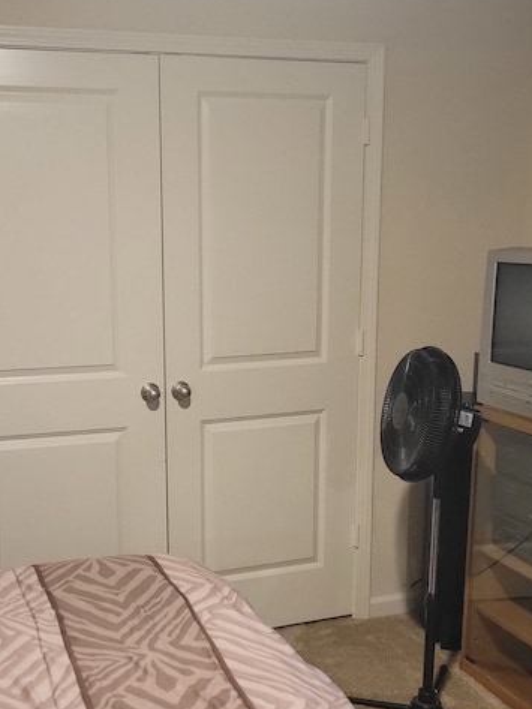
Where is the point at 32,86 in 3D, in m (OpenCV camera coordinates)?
(-0.74, -0.85, 2.83)

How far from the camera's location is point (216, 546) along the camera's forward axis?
10.8 feet

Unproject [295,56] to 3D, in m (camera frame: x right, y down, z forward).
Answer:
(0.10, -1.02, 3.14)

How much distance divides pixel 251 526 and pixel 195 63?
1.66 m

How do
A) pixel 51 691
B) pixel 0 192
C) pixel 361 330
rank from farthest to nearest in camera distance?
pixel 361 330 → pixel 0 192 → pixel 51 691

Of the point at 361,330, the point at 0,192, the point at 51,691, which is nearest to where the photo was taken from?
the point at 51,691

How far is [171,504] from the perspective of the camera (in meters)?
3.21

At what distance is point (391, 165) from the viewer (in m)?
3.34

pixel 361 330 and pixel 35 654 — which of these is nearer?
pixel 35 654

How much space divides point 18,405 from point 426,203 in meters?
1.67

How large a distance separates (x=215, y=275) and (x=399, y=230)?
2.40ft

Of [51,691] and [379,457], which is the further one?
[379,457]

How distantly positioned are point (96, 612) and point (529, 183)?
246 centimetres

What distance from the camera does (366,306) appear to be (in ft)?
11.1

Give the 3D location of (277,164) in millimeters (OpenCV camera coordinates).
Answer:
(38, -667, 3187)

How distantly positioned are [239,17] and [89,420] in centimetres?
146

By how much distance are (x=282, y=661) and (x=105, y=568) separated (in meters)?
0.57

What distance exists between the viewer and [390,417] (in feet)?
9.21

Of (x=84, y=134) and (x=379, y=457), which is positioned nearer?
(x=84, y=134)

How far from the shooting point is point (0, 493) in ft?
9.74

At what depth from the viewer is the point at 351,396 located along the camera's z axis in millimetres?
3417

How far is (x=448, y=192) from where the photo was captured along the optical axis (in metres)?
3.44

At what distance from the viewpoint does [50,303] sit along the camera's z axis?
294cm
